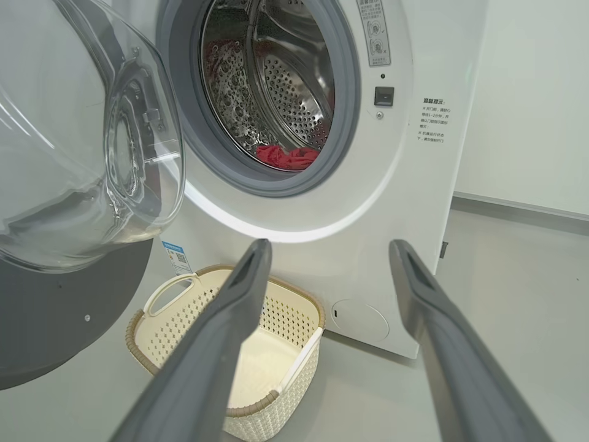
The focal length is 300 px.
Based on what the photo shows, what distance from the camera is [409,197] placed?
356mm

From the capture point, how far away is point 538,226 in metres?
0.84

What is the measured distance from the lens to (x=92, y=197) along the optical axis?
25.5 cm

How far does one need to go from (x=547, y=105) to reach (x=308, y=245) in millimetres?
721

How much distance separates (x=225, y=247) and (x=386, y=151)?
34.2 cm

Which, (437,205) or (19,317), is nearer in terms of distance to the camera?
(19,317)

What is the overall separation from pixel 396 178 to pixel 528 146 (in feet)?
2.15

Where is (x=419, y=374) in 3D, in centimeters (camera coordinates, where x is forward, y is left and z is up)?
(48.6, -21.7, -26.8)

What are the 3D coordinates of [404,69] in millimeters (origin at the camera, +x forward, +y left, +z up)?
(310, -112, 156)

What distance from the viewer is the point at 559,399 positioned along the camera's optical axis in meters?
0.42

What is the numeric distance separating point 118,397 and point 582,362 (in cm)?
82.2

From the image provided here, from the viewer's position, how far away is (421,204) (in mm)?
352

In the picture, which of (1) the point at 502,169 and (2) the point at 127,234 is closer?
(2) the point at 127,234

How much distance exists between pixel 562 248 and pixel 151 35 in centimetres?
103.9

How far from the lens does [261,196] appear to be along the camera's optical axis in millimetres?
489

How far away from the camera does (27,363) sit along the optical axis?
23.1cm

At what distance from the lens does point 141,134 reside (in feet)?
1.01

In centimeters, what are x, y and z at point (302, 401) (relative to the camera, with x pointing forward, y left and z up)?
(47.0, -1.1, -29.8)

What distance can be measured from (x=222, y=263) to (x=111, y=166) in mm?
348

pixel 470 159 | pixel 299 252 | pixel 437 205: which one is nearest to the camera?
pixel 437 205

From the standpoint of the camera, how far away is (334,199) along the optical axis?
426mm

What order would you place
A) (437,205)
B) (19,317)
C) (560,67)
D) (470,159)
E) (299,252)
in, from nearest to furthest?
(19,317) < (437,205) < (299,252) < (560,67) < (470,159)

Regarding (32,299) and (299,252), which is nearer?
(32,299)
